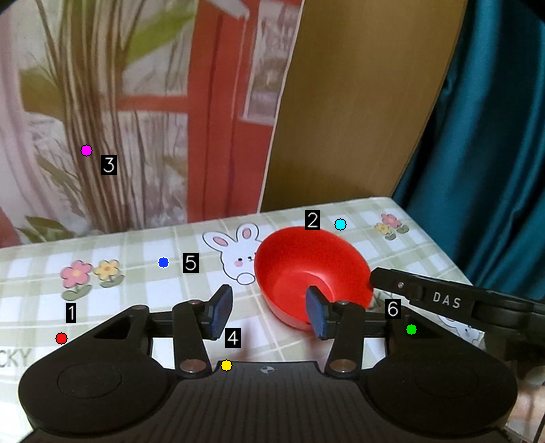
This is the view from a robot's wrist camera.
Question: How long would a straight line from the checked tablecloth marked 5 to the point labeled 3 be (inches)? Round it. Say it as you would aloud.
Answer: Six inches.

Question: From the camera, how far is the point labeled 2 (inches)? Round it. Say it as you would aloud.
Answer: Fourteen inches.

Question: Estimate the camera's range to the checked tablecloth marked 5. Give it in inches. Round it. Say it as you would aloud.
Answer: Ten inches.

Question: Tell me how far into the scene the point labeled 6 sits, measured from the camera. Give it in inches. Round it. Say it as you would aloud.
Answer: Three inches.

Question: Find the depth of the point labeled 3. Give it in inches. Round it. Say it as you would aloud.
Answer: Eight inches.

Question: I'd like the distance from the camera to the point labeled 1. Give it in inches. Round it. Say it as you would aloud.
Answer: Six inches.

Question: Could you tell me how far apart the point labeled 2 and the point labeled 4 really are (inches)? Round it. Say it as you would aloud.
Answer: Thirteen inches.

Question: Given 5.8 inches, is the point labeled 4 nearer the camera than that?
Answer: Yes.

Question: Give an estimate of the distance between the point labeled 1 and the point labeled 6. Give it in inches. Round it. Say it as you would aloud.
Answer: Ten inches.

